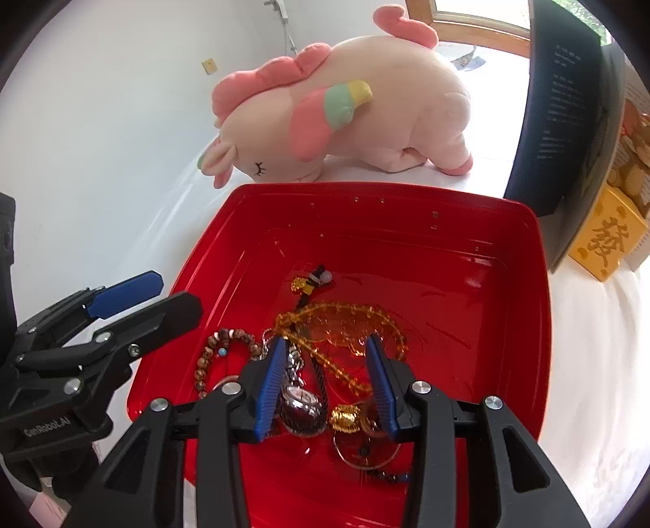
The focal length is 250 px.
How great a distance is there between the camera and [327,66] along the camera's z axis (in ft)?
0.555

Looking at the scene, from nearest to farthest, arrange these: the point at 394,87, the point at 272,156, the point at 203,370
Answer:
the point at 394,87
the point at 203,370
the point at 272,156

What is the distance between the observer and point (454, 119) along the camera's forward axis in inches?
6.91

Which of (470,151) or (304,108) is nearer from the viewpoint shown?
(304,108)

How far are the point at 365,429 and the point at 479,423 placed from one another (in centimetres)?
9.8

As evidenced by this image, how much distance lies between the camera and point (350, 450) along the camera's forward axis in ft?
0.457

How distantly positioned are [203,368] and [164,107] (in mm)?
1191

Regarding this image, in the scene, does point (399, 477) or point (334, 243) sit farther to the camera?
point (334, 243)

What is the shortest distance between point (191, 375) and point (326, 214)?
7.62 inches

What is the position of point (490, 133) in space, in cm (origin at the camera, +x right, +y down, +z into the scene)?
(24.3, -21.1, 26.0)

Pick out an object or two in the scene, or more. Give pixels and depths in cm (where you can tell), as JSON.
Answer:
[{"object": "amber bead strand", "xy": [341, 321]}, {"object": "gold charm", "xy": [345, 418], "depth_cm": 14.6}, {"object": "red tray", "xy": [540, 309]}, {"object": "dark braided cord", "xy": [321, 377]}, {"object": "round silver pendant", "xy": [302, 402], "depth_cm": 14.6}]

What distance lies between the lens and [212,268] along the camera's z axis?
0.209 metres

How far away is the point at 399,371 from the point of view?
0.087 meters

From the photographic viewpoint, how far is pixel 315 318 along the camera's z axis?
0.629 feet

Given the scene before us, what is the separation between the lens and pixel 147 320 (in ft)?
0.274

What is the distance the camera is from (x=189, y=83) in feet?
2.647

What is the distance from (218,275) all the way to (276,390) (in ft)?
0.521

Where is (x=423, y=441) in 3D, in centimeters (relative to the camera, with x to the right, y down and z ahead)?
(2.6, 4.4, 5.2)
